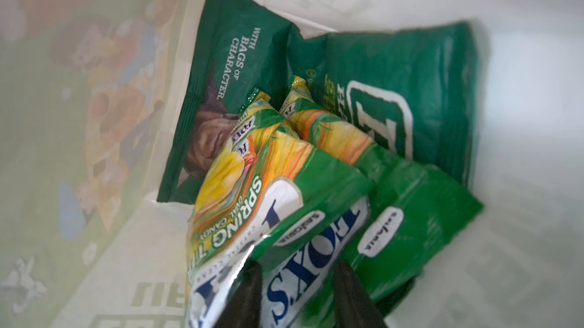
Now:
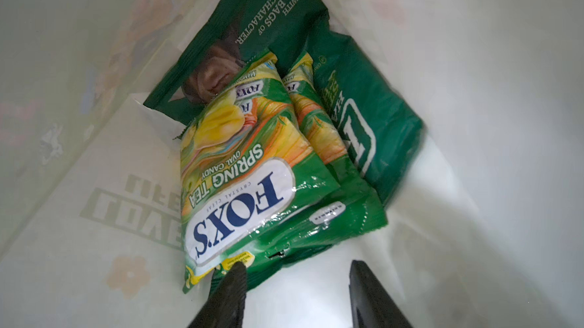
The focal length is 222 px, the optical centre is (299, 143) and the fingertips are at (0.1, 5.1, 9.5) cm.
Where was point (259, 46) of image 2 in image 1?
[241, 92]
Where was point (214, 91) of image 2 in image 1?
[214, 157]
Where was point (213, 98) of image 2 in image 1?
[214, 160]
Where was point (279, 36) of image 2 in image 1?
[257, 72]
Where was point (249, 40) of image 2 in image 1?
[229, 90]
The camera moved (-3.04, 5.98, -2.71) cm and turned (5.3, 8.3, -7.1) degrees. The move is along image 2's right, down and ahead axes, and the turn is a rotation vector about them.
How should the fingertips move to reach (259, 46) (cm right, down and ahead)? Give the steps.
In image 1: (241, 92)
Lens distortion: small
Without the rotation = (241, 92) rotated by (-5.3, -8.3, 7.1) degrees = (212, 102)
Shift in y = 102 - 46 = 56 px
Pixels from centre = 102 - 143 = -41 px
Depth = (focal length · move down - pixels from centre · move ahead) / shift = (222 · 5.98 - (-41) · (-2.71)) / 56 = (1327.56 - 111.11) / 56 = 1216.45 / 56 = 21.7 cm
Right of the camera ≈ -4.0 cm
Down from the camera ≈ -8.9 cm
Offset = (right, down, depth) - fingertips = (-4.0, -8.9, 21.7) - (0.1, 5.1, 9.5) = (-4.1, -14.0, 12.2) cm
Between the fingers? no
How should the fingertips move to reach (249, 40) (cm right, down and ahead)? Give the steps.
In image 1: (229, 90)
Lens distortion: small
Without the rotation = (229, 90) rotated by (-5.3, -8.3, 7.1) degrees = (200, 98)
Shift in y = 98 - 40 = 58 px
Pixels from centre = 98 - 143 = -45 px
Depth = (focal length · move down - pixels from centre · move ahead) / shift = (222 · 5.98 - (-45) · (-2.71)) / 58 = (1327.56 - 121.95) / 58 = 1205.61 / 58 = 20.8 cm
Right of the camera ≈ -4.8 cm
Down from the camera ≈ -9.1 cm
Offset = (right, down, depth) - fingertips = (-4.8, -9.1, 20.8) - (0.1, 5.1, 9.5) = (-4.9, -14.2, 11.3) cm
Between the fingers? no
